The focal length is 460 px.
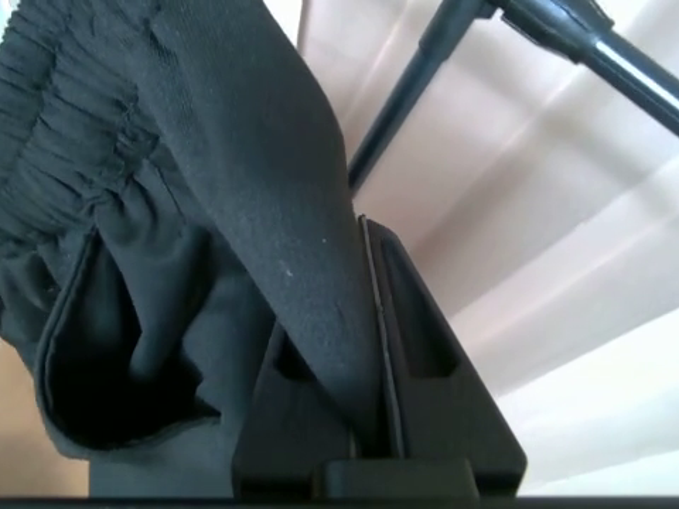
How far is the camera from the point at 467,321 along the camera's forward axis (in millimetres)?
780

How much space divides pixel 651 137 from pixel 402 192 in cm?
31.2

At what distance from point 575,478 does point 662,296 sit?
1.562 feet

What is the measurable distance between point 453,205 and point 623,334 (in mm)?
277

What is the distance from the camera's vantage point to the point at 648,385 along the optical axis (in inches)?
25.36

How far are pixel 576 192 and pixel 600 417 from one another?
0.395 metres

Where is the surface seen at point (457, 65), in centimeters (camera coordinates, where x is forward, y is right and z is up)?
(53.3, 13.5, 21.7)

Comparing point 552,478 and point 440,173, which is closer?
point 440,173

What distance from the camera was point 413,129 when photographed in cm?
61.4

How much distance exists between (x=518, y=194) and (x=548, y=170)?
0.165 ft

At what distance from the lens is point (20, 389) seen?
1041mm

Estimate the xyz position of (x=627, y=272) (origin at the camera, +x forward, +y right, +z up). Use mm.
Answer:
(568, 345, -21)

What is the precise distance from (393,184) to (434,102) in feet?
0.484

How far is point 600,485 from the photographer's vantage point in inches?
32.24

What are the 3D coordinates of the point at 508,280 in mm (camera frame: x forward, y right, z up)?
(683, 246, -38)

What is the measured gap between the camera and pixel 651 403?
658 mm

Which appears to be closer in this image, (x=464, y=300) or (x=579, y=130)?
(x=579, y=130)

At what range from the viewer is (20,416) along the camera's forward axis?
1016mm

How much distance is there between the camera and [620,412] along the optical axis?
2.296ft

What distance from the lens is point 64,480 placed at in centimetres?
99.1
